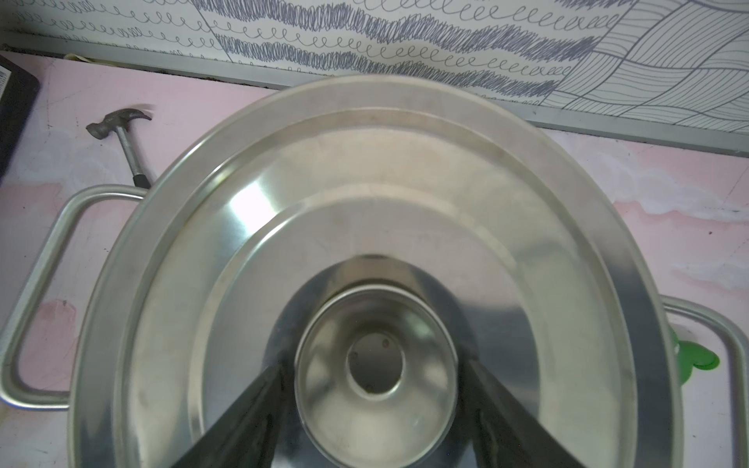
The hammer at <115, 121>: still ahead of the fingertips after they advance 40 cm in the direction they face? no
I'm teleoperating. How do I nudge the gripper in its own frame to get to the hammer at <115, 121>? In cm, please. left: 30.9 cm, up: 5.5 cm, forward: 26.9 cm
